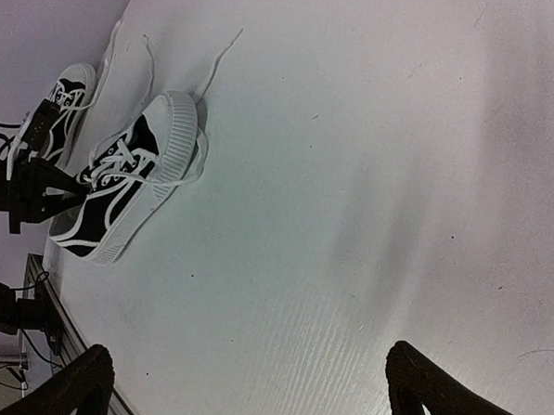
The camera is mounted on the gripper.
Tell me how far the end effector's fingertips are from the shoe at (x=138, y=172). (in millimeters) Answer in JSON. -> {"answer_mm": 263}
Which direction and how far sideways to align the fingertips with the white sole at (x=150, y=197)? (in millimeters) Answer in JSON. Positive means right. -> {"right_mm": -108}
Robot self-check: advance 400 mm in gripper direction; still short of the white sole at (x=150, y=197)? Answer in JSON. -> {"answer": false}
